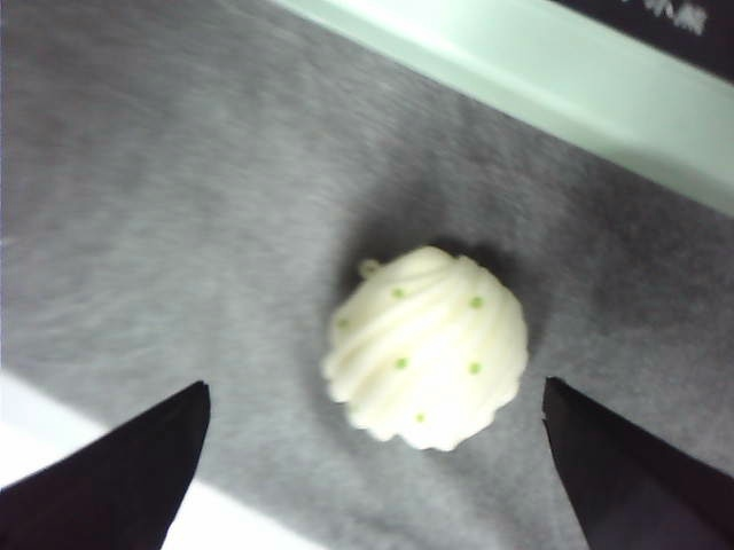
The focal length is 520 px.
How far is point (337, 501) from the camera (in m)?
0.170
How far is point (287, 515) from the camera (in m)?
0.172
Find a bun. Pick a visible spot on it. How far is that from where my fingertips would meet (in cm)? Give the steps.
Where the fingertips would meet: at (380, 397), depth ≈ 12.3 cm
Bun: at (428, 345), depth ≈ 13.5 cm
Forward = object depth − fingertip depth = 13.5 − 12.3 = 1.2 cm
Right of the fingertips ≈ 1.3 cm
Down from the fingertips ≈ -1.1 cm
Straight-line distance = √(forward² + right² + down²) = √(1.2² + 1.3² + (-1.1)²) = 2.1 cm
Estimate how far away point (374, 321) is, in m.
0.141
